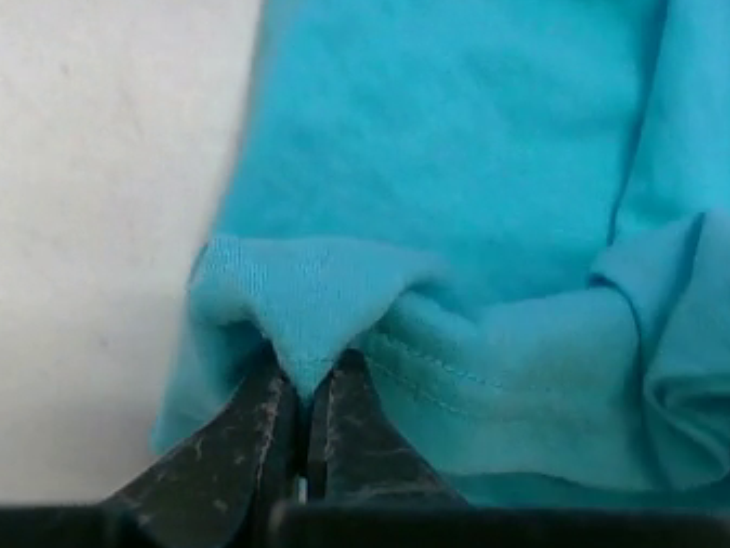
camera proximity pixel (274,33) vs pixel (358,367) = pixel (358,367)
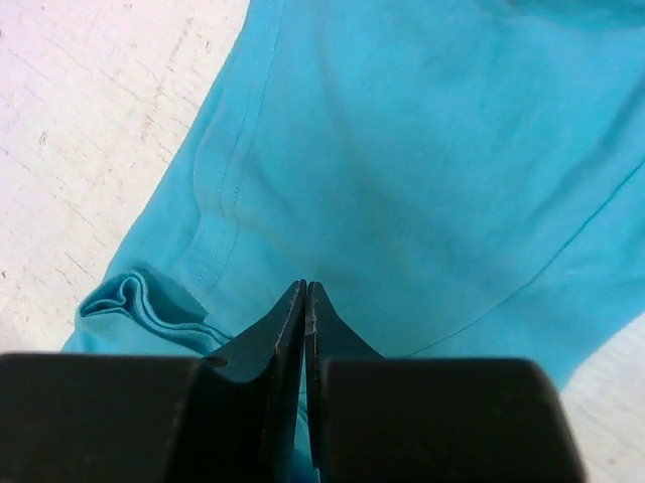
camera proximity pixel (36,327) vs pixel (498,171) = pixel (498,171)
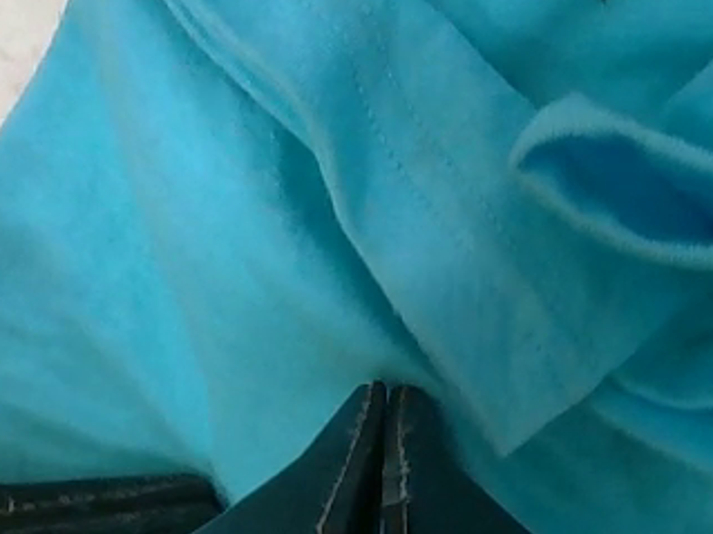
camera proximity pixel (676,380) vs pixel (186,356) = pixel (676,380)
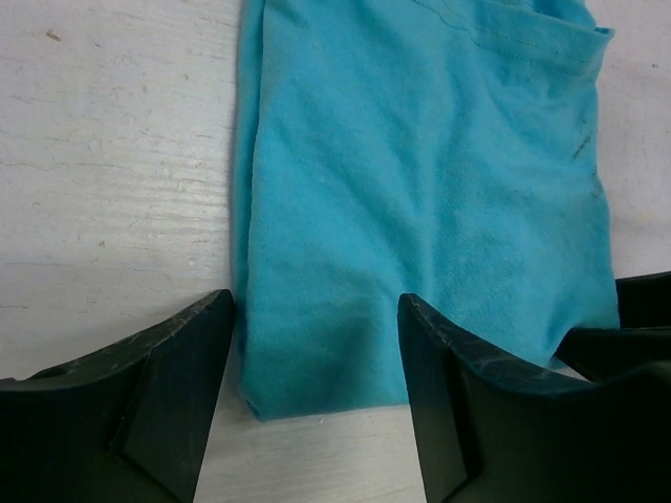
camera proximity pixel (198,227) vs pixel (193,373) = pixel (193,373)
